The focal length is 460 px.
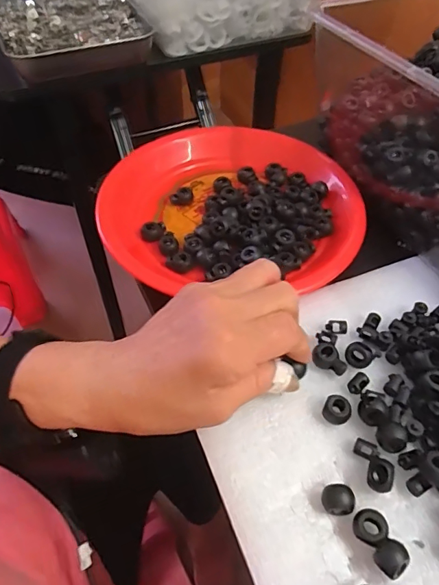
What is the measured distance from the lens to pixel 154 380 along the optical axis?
0.24 m

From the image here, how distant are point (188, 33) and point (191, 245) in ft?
1.32

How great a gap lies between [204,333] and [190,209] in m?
0.21

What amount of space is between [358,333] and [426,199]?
4.92 inches

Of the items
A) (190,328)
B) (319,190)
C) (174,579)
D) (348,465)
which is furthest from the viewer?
(174,579)

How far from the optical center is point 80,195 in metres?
1.11

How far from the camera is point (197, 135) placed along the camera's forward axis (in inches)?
18.33

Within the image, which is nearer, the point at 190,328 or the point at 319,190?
the point at 190,328

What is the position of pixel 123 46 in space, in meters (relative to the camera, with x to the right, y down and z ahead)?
(-0.126, -0.322, 0.577)

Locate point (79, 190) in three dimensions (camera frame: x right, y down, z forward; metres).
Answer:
(-0.336, -0.248, 1.087)

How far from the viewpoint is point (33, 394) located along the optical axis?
0.26 metres

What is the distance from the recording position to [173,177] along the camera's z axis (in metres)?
0.46

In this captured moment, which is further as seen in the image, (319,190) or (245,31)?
(245,31)

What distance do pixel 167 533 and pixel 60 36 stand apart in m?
0.85

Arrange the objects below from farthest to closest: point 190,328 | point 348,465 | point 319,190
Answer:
point 319,190 → point 348,465 → point 190,328

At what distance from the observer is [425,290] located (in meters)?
0.36

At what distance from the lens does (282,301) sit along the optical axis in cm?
26.7

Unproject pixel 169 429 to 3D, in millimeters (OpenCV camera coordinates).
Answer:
(-28, 75, 258)

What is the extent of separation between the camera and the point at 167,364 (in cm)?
24.4

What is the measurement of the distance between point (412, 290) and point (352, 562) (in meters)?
0.20

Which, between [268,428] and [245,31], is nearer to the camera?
[268,428]

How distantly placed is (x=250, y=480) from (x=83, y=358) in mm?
120

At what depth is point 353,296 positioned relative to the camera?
357 millimetres
